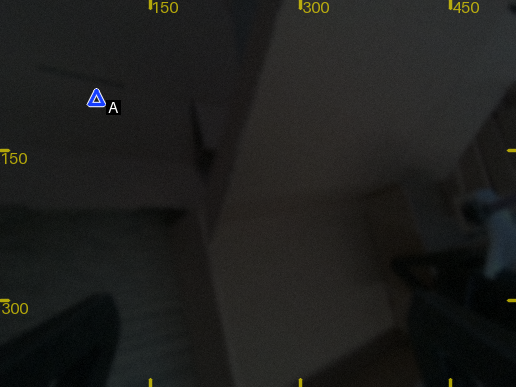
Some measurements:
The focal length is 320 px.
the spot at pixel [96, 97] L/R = left
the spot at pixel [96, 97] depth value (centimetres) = 24.8
